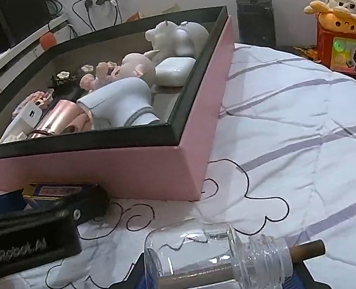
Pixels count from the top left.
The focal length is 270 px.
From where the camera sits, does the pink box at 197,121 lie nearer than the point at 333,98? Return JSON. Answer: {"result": true}
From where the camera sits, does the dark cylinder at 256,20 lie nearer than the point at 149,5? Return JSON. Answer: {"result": true}
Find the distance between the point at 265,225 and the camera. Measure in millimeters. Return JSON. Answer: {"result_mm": 135}
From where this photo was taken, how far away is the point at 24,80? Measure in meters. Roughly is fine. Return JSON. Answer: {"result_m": 0.34}
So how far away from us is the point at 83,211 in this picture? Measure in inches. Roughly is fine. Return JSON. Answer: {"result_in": 6}
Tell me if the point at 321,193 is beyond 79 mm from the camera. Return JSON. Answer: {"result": true}
